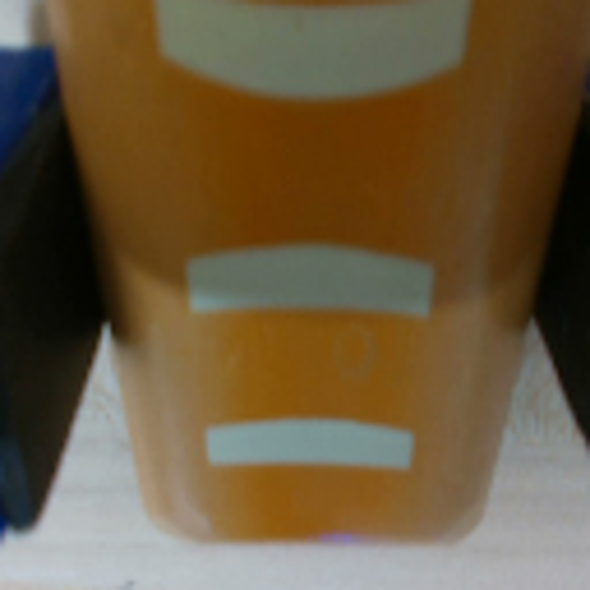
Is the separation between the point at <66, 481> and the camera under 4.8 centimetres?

Nope

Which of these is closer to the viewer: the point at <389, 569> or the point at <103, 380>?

The point at <103, 380>

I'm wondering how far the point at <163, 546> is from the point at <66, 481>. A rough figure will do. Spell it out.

Two centimetres

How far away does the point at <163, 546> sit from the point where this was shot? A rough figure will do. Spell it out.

Eleven centimetres

